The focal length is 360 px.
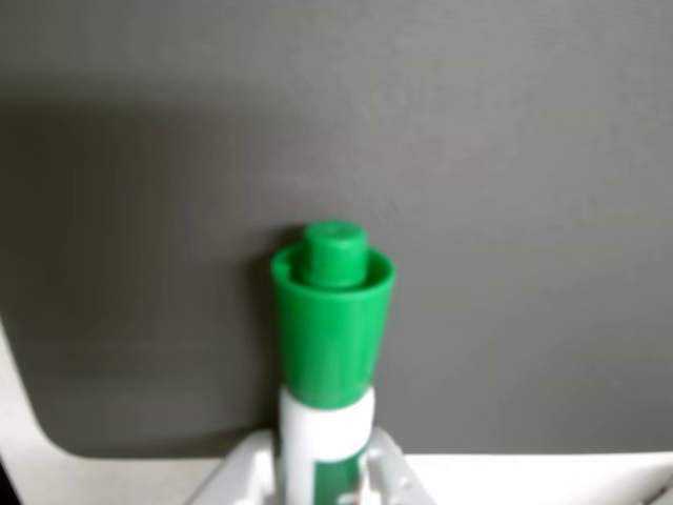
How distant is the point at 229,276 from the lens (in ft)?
0.211

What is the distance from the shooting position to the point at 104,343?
68mm

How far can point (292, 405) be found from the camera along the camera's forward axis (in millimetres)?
65

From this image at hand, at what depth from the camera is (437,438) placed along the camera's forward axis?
0.274 feet

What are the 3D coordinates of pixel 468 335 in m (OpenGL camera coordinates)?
(0.027, -0.015, -0.073)

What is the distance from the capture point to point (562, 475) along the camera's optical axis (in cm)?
9.2

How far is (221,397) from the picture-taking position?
0.075 meters

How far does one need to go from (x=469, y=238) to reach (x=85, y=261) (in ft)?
0.216

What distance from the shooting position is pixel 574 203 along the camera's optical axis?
0.206ft

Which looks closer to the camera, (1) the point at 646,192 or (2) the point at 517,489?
(1) the point at 646,192

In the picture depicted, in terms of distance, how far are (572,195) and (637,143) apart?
0.041ft

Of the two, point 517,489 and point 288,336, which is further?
point 517,489

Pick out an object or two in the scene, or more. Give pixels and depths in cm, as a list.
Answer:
- green marker (331,327): 5.5 cm

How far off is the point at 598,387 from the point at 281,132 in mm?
86

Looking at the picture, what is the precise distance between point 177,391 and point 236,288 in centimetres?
2.7

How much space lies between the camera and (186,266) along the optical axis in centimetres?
6.3

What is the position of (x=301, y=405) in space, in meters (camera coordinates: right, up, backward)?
(-0.006, -0.026, -0.064)
